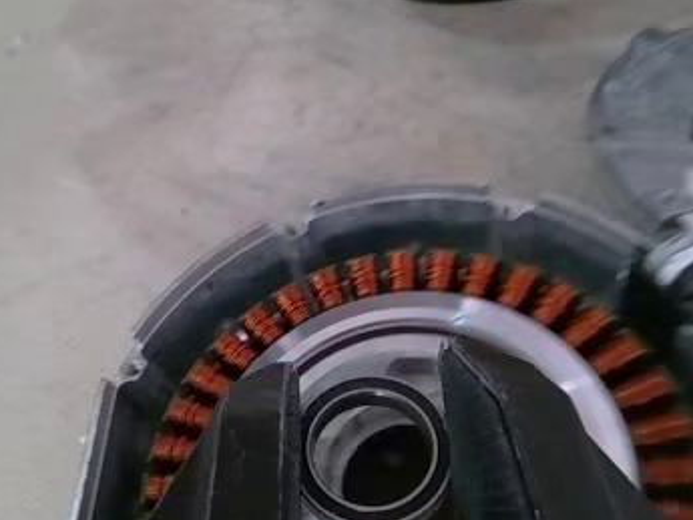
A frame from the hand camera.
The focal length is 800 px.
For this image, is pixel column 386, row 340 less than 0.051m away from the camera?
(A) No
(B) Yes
(A)
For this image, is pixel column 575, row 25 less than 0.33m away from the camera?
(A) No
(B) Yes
(B)
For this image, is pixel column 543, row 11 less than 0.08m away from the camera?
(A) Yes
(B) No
(B)
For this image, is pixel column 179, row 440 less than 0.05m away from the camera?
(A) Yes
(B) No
(B)
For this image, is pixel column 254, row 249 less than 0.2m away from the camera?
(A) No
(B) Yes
(B)
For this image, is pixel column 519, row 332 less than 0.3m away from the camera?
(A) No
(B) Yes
(B)
